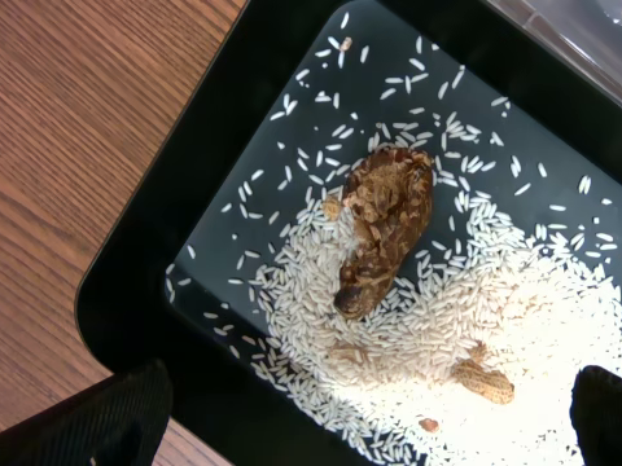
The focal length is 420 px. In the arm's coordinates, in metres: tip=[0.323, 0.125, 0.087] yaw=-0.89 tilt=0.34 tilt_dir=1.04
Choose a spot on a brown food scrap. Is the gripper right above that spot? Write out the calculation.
Brown food scrap: at (388, 192)
Where the gripper would land: (395, 285)
Error right in the picture ~ -0.002 m
Error up in the picture ~ 0.040 m
Picture right, in the arm's axes = (cos(yaw), sin(yaw)) = (cos(-0.89), sin(-0.89)) = (0.629, -0.777)
Picture up, in the arm's axes = (-sin(yaw), cos(yaw)) = (0.777, 0.629)
Move = error right * picture right + error up * picture up = -0.002 * (0.629, -0.777) + 0.040 * (0.777, 0.629) = (0.030, 0.027) m
Target = tip + move = (0.323, 0.125) + (0.030, 0.027) = (0.353, 0.152) m
Distance to move = sqrt(0.030**2 + 0.027**2) = 0.040 m
Lined up (within 0.02 m)? 0.040 >= 0.02, so no
